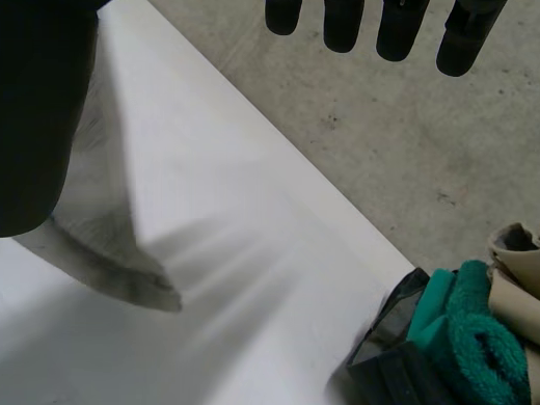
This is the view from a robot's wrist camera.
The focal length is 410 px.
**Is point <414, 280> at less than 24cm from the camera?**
no

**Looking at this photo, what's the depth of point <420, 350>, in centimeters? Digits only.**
23.8

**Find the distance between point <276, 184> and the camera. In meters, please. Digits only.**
0.493

